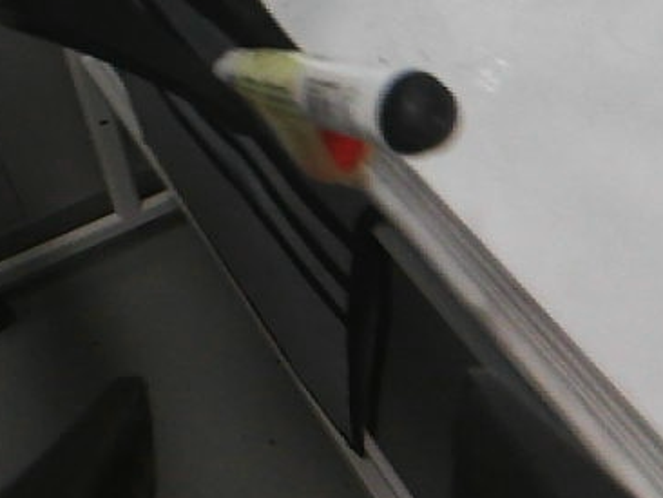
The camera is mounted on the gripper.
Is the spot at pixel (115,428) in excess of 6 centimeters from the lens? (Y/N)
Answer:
Y
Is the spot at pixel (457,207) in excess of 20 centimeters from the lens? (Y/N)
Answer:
Y
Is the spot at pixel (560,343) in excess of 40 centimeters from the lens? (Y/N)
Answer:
N
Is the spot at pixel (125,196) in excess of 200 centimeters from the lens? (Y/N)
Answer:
N
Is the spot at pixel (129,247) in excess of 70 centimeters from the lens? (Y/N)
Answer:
Y
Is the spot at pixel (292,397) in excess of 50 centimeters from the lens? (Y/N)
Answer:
Y
